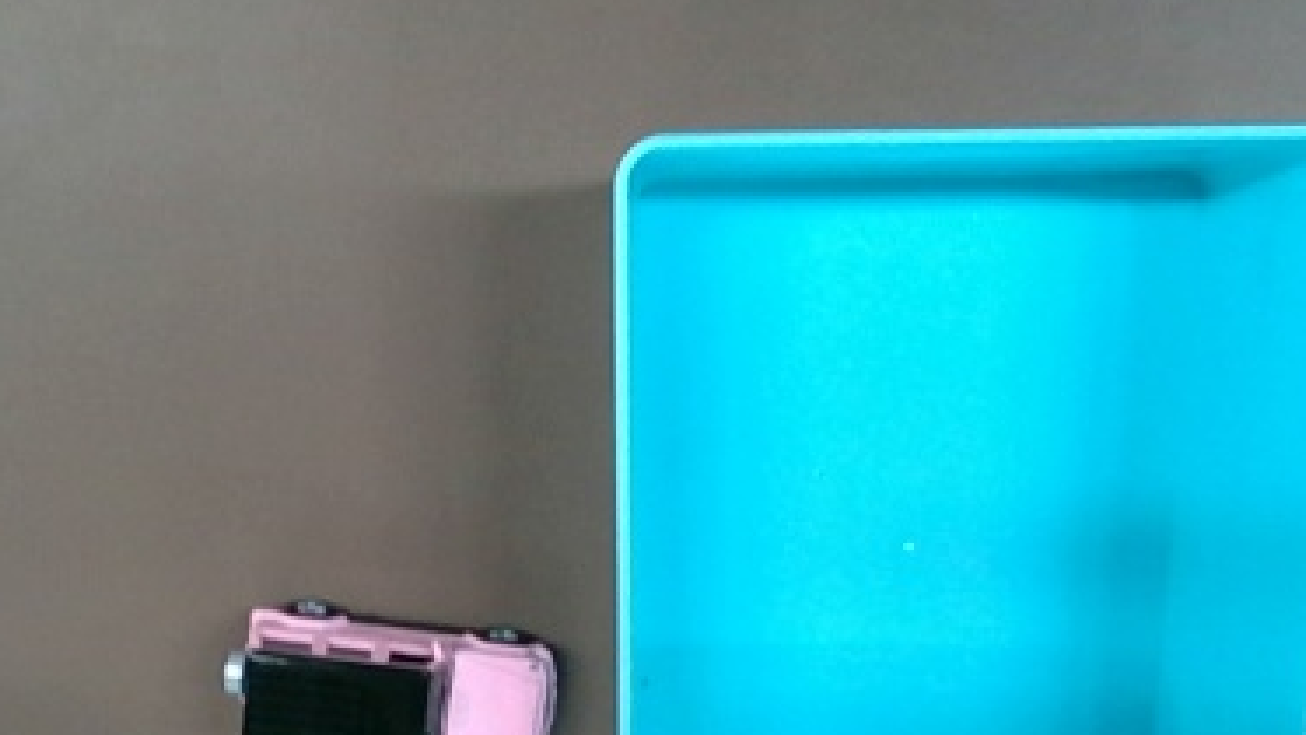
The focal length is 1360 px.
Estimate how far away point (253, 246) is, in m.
0.534
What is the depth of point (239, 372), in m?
0.546
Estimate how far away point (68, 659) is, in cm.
57.6
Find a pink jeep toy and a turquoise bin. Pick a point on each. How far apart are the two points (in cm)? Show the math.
Pink jeep toy: at (330, 684), depth ~ 52.7 cm
Turquoise bin: at (985, 411), depth ~ 54.2 cm
Gap across the image ~ 28.1 cm
Depth gap = 54.2 - 52.7 = 1.5 cm
Distance = sqrt(gap across the image**2 + depth gap**2) = sqrt(28.1**2 + 1.5**2) = 28.1 cm
